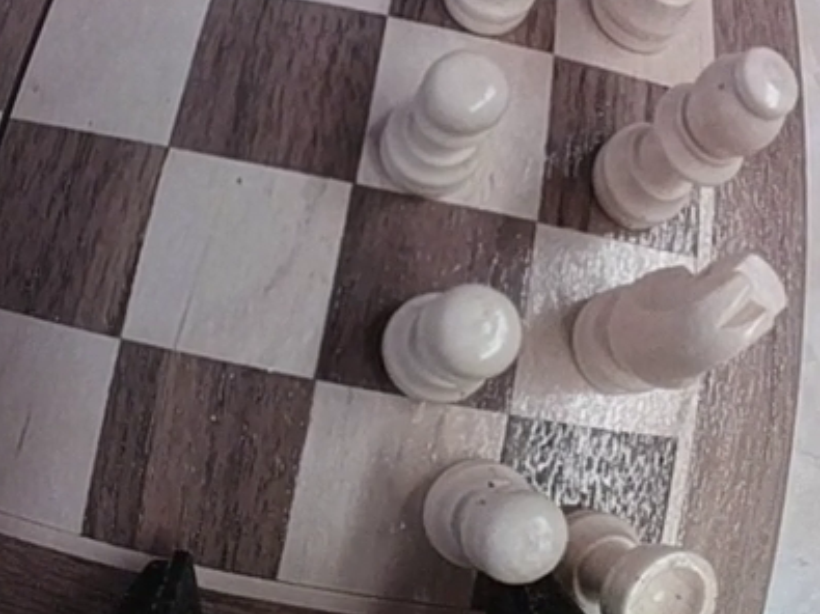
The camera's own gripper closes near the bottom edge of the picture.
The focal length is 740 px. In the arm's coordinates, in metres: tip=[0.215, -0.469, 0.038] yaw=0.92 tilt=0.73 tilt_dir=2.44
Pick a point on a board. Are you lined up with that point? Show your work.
Board: pixel (55, 17)
Spot straight below the gripper: (339, 582)
Error right in the image ≈ -0.048 m
Error up in the image ≈ 0.091 m
Image right, in the arm's axes = (cos(yaw), sin(yaw)) = (cos(0.92), sin(0.92)) = (0.606, 0.796)
Image up, in the arm's axes = (-sin(yaw), cos(yaw)) = (-0.796, 0.606)
Move = error right × image right + error up × image up = -0.048 × (0.606, 0.796) + 0.091 × (-0.796, 0.606) = (-0.102, 0.017) m
New position = tip + move = (0.215, -0.469) + (-0.102, 0.017) = (0.113, -0.452) m
Length of the move = √((-0.102)² + 0.017²) = 0.103 m
Lined up (within 0.02 m)? 0.103 ≥ 0.02, so no
